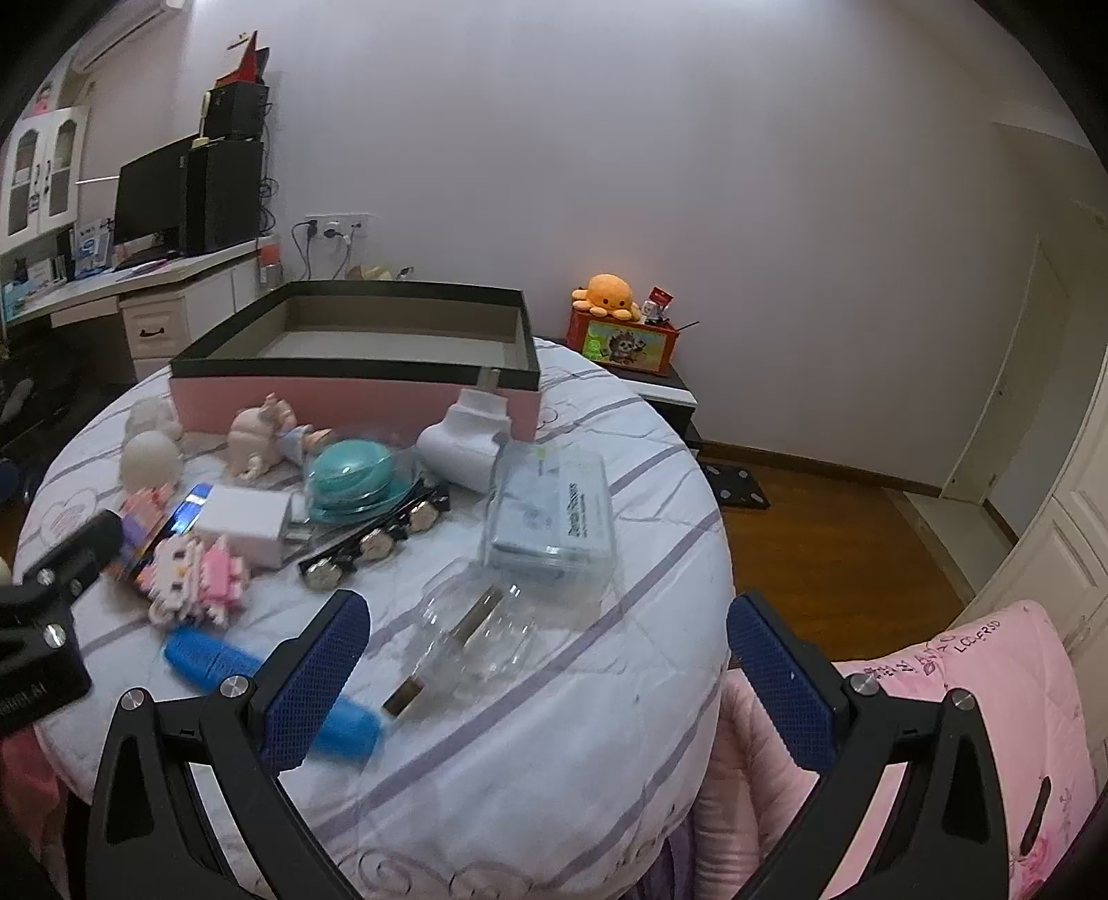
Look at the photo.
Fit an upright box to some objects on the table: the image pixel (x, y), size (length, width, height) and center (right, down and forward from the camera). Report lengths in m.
- clear plastic packaging: [548, 525]; [0.088, 0.062, 0.023]; [-0.002, 0.033, 0.224] m

